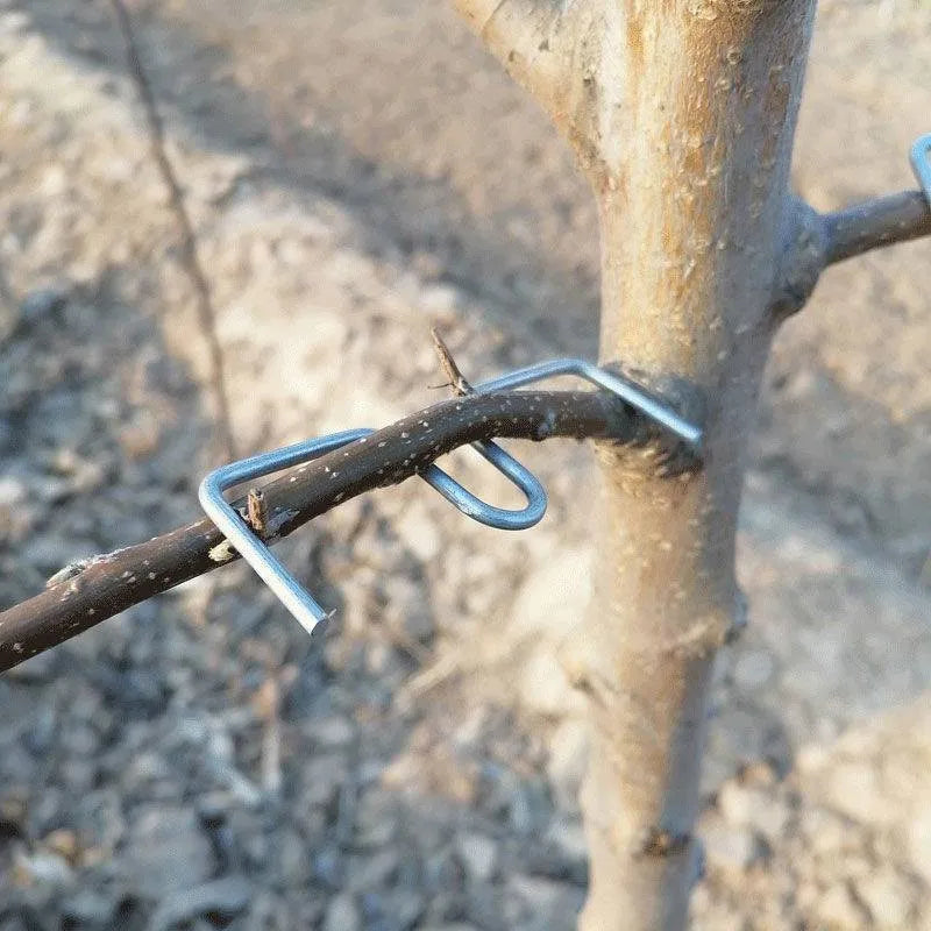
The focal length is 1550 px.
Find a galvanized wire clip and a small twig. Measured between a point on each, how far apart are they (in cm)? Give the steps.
Galvanized wire clip: pixel (432, 477), depth ≈ 24.0 cm
Small twig: pixel (449, 367), depth ≈ 25.9 cm
Offset across the image ≈ 1.9 cm
Depth offset = 25.9 - 24.0 = 1.9 cm
Straight-line distance = √(offset across the image² + depth offset²) = √(1.9² + 1.9²) = 2.7 cm
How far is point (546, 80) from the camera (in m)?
0.27
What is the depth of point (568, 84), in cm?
26.3
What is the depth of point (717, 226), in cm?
26.3
